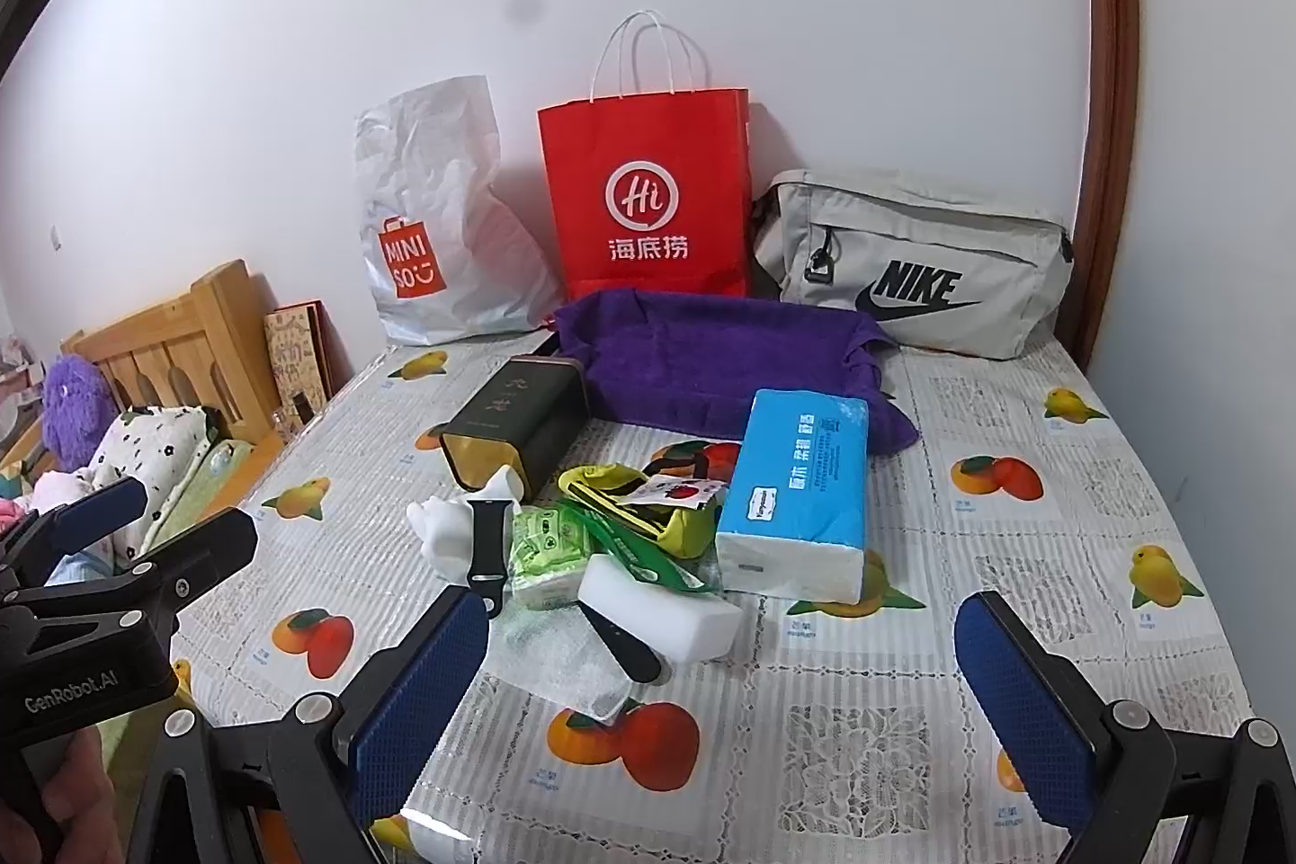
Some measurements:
Input: Can you tell whether the blue tissue pack is broader than 5 inches?
Output: no
Input: please estimate depth for the blue tissue pack
I need it in inches. A rough figure will do.
Output: 13 inches
Input: Now find how far the red paper bag at (647, 173) is from the white sponge block at (687, 627). I need it in inches. A rough figure will do.
Output: 20 inches
